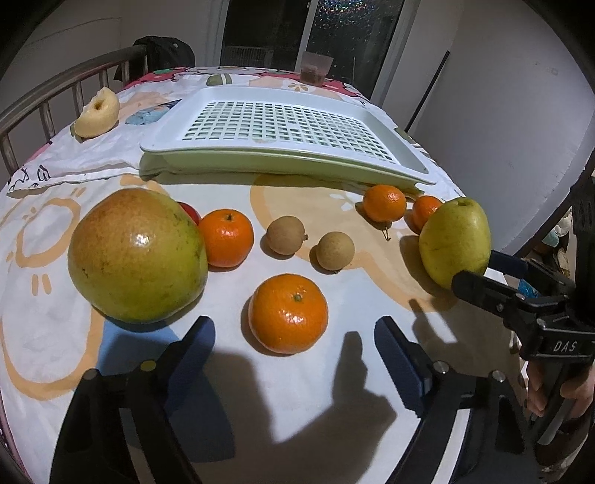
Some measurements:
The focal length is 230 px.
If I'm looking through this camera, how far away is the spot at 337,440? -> Approx. 0.090m
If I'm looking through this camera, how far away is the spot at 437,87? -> Approx. 1.336m
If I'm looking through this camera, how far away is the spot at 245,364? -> Approx. 0.109m
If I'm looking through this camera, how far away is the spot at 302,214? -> Approx. 0.184m
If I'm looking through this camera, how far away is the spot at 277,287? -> Approx. 0.106m
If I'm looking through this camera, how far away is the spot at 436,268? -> Approx. 0.151m
